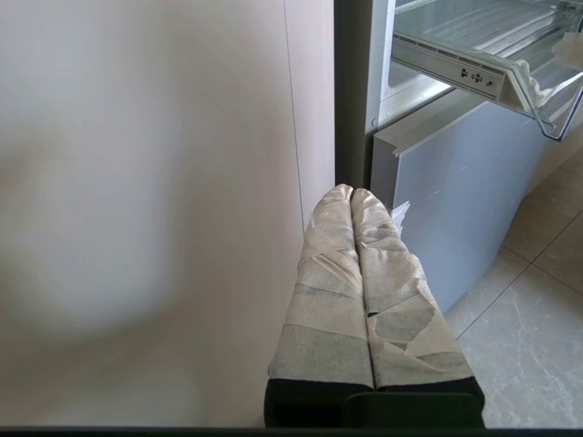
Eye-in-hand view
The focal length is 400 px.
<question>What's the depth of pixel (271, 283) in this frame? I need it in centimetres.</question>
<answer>Approximately 62.5 centimetres.</answer>
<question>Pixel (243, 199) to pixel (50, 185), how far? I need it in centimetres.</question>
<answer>Approximately 20.3 centimetres.</answer>
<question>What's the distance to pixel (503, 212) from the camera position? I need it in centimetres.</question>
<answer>Approximately 98.2 centimetres.</answer>
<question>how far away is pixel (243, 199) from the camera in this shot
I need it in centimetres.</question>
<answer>Approximately 48.4 centimetres.</answer>
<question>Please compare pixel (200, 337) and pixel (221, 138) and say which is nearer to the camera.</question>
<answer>Pixel (221, 138).</answer>
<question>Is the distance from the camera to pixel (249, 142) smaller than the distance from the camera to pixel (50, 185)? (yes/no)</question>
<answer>No.</answer>
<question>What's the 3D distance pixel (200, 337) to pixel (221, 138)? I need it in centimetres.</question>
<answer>Approximately 30.5 centimetres.</answer>
